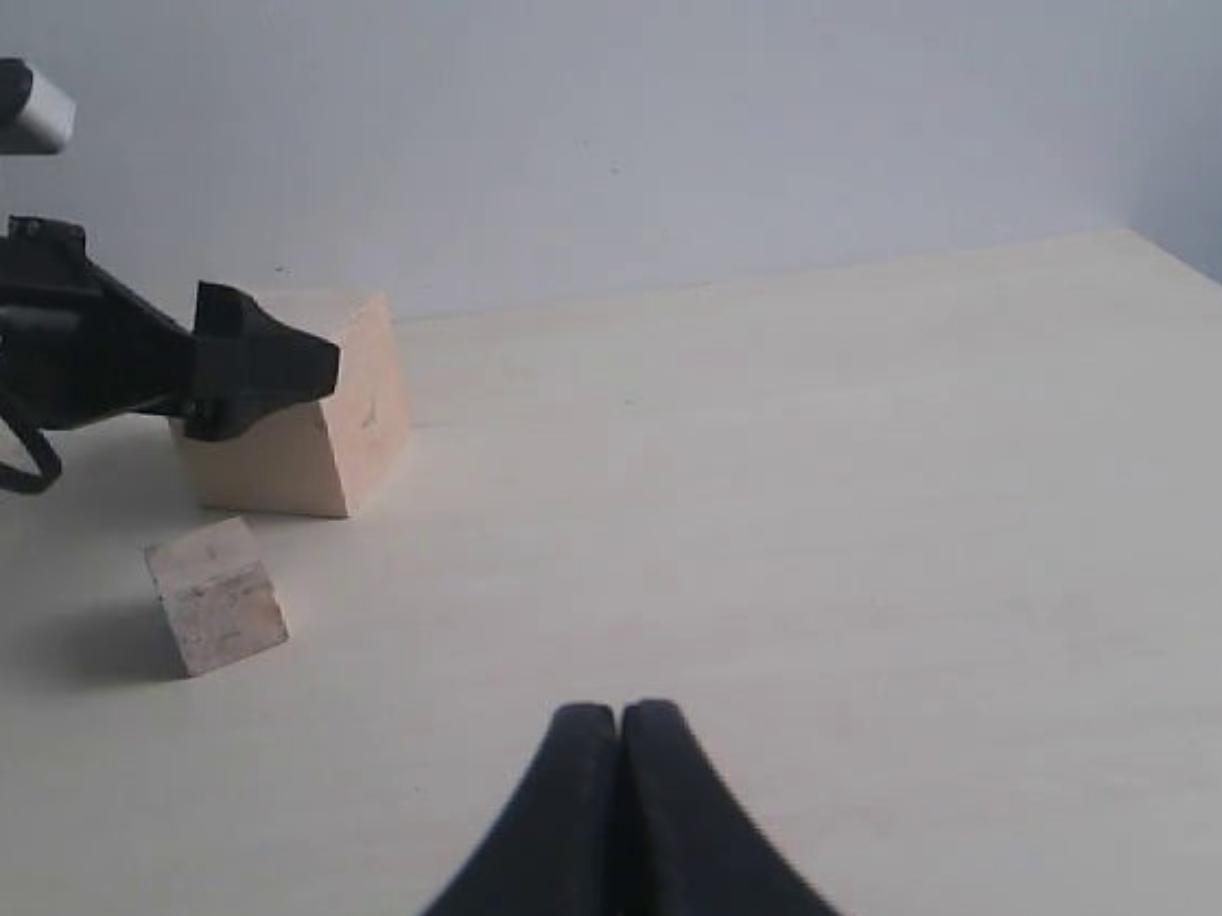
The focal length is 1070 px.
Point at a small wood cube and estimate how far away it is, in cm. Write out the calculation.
Pixel: (217, 591)
Edges: (194, 531), (240, 658)
Apparent size = sqrt((240 - 194)^2 + (658 - 531)^2) = 135 px
Real size: about 5.2 cm
Depth = focal length * real size / apparent size = 1070 * 5.2 / 135 = 41.2 cm
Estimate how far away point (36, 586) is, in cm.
46.4
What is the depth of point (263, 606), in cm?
40.8
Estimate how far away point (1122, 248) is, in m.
0.677
